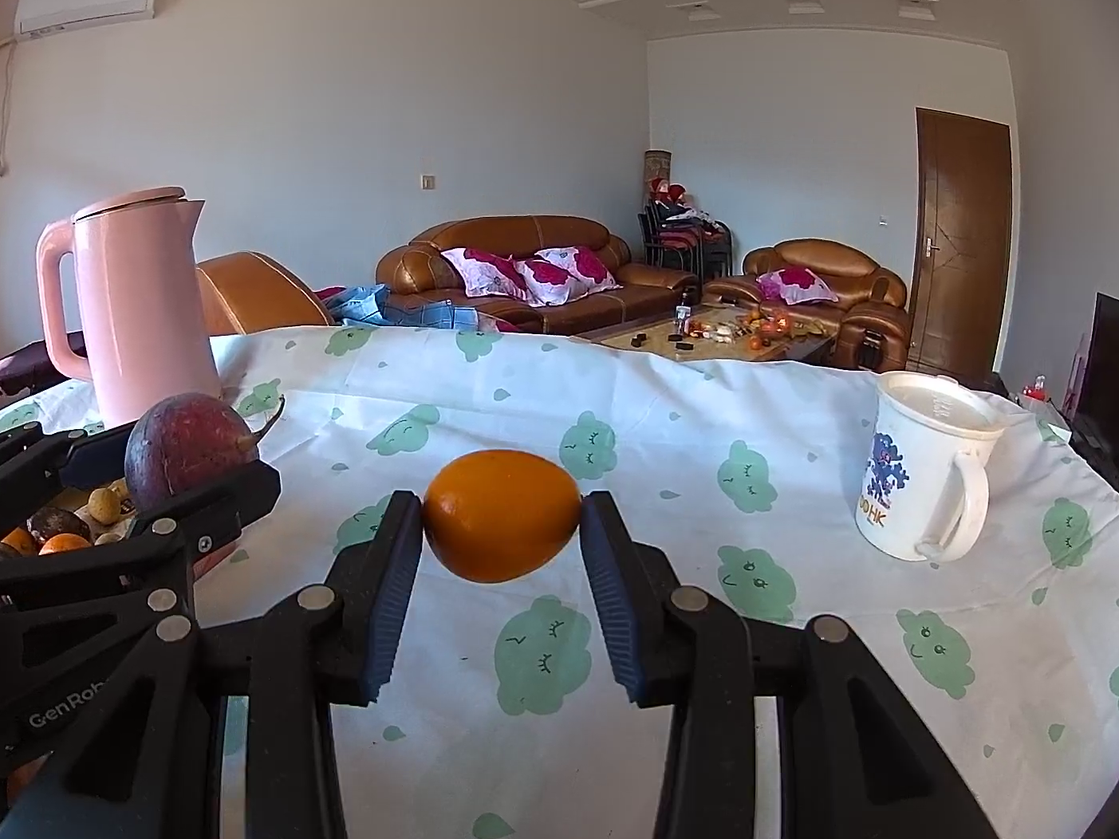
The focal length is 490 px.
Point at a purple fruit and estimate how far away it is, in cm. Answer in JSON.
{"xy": [193, 439], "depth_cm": 12.8}
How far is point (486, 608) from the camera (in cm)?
21.8
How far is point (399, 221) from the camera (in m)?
2.808
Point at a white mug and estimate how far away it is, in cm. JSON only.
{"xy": [915, 409], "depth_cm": 19.5}
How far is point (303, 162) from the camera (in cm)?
233.0
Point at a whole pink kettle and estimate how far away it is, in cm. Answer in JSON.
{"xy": [131, 244], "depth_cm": 32.5}
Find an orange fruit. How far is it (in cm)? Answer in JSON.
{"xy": [498, 514], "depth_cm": 11.1}
